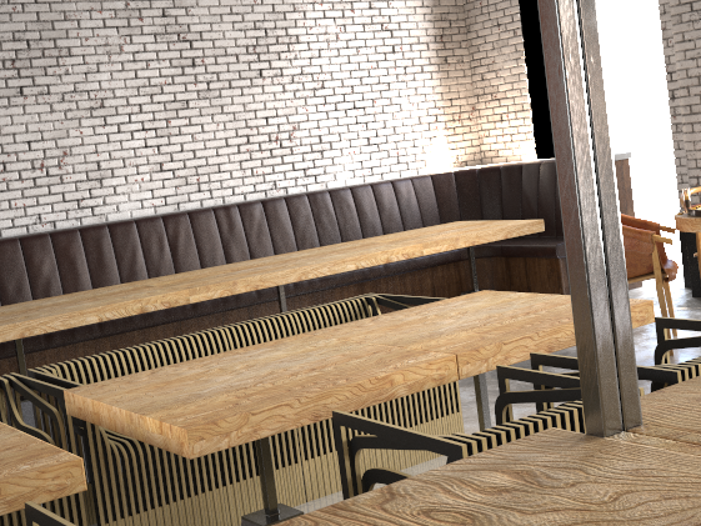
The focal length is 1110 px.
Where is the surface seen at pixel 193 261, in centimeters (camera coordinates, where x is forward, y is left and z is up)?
(854, 120, 1)

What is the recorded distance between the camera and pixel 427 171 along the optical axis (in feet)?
34.4

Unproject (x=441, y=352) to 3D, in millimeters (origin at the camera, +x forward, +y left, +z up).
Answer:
(3797, -313, -307)

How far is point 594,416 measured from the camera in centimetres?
160

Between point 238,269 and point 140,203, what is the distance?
1720 mm

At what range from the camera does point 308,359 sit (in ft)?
13.1

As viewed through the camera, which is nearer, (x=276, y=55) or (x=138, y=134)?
(x=138, y=134)

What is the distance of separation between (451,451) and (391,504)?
1.41 m

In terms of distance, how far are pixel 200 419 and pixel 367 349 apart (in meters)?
0.91

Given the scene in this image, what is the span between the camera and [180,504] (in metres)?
4.47

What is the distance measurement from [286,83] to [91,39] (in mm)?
1770

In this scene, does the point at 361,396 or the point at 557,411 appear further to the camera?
the point at 361,396

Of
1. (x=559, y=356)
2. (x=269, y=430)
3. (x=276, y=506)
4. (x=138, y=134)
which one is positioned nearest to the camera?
(x=269, y=430)

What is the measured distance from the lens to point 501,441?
9.32 ft

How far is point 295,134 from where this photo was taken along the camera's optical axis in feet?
31.7

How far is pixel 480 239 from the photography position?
7974 millimetres

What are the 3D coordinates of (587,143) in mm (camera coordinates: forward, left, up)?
(1560, -338, 170)

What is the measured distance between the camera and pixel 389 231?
31.4ft

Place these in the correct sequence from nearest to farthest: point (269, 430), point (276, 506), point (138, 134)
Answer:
point (269, 430), point (276, 506), point (138, 134)

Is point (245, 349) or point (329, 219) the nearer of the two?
point (245, 349)

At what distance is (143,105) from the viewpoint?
29.1 feet

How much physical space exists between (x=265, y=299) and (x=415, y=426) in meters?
3.40

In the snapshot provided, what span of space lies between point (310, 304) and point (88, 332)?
1.80m
